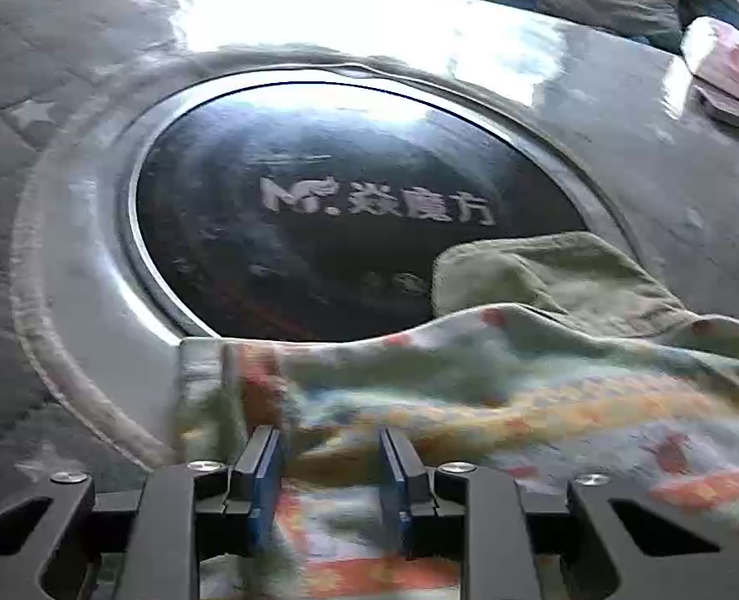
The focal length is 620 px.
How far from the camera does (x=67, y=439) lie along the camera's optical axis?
0.17 m

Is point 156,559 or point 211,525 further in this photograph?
point 211,525

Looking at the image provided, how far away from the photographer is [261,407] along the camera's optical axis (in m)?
0.17

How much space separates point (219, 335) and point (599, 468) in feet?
0.44

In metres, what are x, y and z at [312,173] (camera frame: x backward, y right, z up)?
(-0.292, -0.027, 0.061)

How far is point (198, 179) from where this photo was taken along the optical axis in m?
0.27

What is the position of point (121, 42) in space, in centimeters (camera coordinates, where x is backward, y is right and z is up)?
(-34.2, -15.5, 16.3)

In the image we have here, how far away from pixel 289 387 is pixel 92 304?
84 mm

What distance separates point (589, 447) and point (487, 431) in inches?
1.36

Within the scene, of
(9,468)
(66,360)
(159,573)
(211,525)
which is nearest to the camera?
(159,573)

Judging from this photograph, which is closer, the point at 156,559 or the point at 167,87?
the point at 156,559

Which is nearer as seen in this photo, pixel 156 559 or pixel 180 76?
pixel 156 559

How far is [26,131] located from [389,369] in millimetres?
215

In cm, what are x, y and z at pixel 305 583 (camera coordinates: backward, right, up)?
(-14.1, -1.5, -7.1)

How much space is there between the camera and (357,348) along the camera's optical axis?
0.19m

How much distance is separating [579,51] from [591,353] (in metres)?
0.42

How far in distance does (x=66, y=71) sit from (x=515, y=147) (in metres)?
0.27

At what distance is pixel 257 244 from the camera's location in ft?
0.82

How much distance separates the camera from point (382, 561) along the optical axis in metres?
0.15

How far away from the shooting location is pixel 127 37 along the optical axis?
0.35 meters

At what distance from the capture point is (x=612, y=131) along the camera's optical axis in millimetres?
415

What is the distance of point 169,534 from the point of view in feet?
0.26

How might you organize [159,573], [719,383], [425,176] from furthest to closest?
[425,176]
[719,383]
[159,573]
